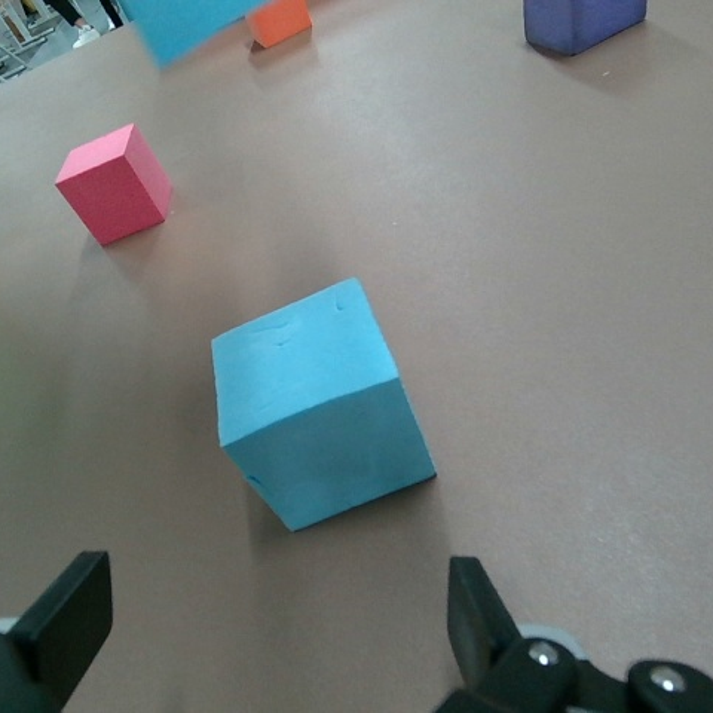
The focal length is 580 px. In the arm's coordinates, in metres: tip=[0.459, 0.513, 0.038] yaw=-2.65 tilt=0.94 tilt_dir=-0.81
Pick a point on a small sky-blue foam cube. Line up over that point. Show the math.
Small sky-blue foam cube: pixel (317, 424)
Where the gripper would land: (340, 626)
Error right in the picture ≈ 0.010 m (measured parallel to the ground, though from here the point appears left of the landing spot)
Error up in the picture ≈ 0.047 m
Picture right, in the arm's axes = (cos(yaw), sin(yaw)) = (cos(-2.65), sin(-2.65)) = (-0.882, -0.472)
Picture up, in the arm's axes = (-sin(yaw), cos(yaw)) = (0.472, -0.882)
Move = error right × picture right + error up × picture up = 0.010 × (-0.882, -0.472) + 0.047 × (0.472, -0.882) = (0.013, -0.046) m
Goal = tip + move = (0.459, 0.513) + (0.013, -0.046) = (0.472, 0.467) m
Distance to move = √(0.013² + (-0.046)²) = 0.048 m
Lined up before the move (within 0.02 m)? 0.048 ≥ 0.02, so no
